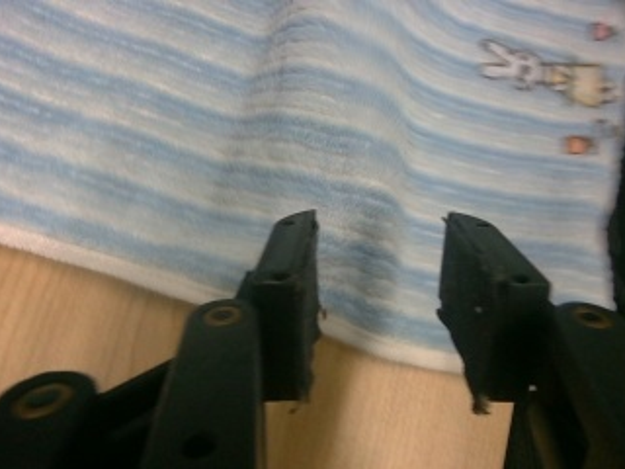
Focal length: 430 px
Distance, pixel (397,409) to pixel (299,30)?
A: 35.7 centimeters
B: 16.3 centimeters
-> B
I want to know how far pixel (73,88) is from the camera.
A: 10.0 centimeters
B: 31.6 centimeters
C: 17.8 centimeters
D: 5.6 centimeters
-> C
In terms of distance from the camera, does pixel (290,366) exceed pixel (106,120)?
A: No
B: Yes
-> A
Can you tell me whether pixel (299,30) or pixel (57,382) is closer to the camera?
A: pixel (299,30)
B: pixel (57,382)
-> B
Give me the range from the camera to pixel (397,409).
A: 1.9 centimeters
B: 8.0 centimeters
C: 3.9 centimeters
D: 16.1 centimeters
-> D
Measure pixel (57,382) to pixel (73,88), straight line.
A: 7.4 centimeters
B: 15.1 centimeters
C: 10.6 centimeters
D: 5.1 centimeters
-> B
I'd like the distance from the camera to pixel (55,157).
A: 17.2 centimeters
B: 31.7 centimeters
-> A
